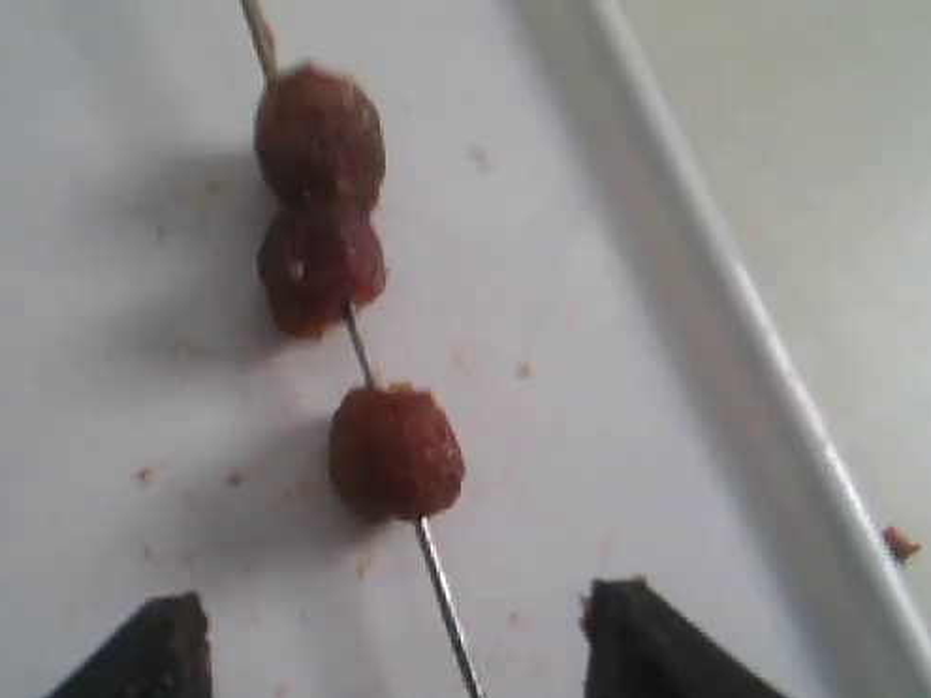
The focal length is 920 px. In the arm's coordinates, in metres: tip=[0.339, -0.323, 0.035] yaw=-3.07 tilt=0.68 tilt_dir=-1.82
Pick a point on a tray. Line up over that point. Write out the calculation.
Tray: at (29, 206)
Spot straight below the gripper: (320, 662)
Gap right in the image: about -0.059 m
Gap up in the image: about 0.086 m
Image right, in the arm's axes = (cos(yaw), sin(yaw)) = (cos(-3.07), sin(-3.07)) = (-0.997, -0.072)
Image up, in the arm's axes = (-sin(yaw), cos(yaw)) = (0.072, -0.997)
Move = gap right * image right + gap up * image up = -0.059 * (-0.997, -0.072) + 0.086 * (0.072, -0.997) = (0.065, -0.081) m
New position = tip + move = (0.339, -0.323) + (0.065, -0.081) = (0.404, -0.404) m
Distance to move = sqrt(0.065^2 + (-0.081)^2) = 0.104 m
Lined up before the move (within 0.02 m)? 0.104 >= 0.02, so no
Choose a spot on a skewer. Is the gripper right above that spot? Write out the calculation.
Skewer: at (262, 36)
Spot straight below the gripper: (320, 662)
Gap right in the image: about -0.014 m
Gap up in the image: about 0.133 m
Image right, in the arm's axes = (cos(yaw), sin(yaw)) = (cos(-3.07), sin(-3.07)) = (-0.997, -0.072)
Image up, in the arm's axes = (-sin(yaw), cos(yaw)) = (0.072, -0.997)
Move = gap right * image right + gap up * image up = -0.014 * (-0.997, -0.072) + 0.133 * (0.072, -0.997) = (0.024, -0.132) m
New position = tip + move = (0.339, -0.323) + (0.024, -0.132) = (0.363, -0.455) m
Distance to move = sqrt(0.024^2 + (-0.132)^2) = 0.134 m
Lined up (within 0.02 m)? 0.134 >= 0.02, so no
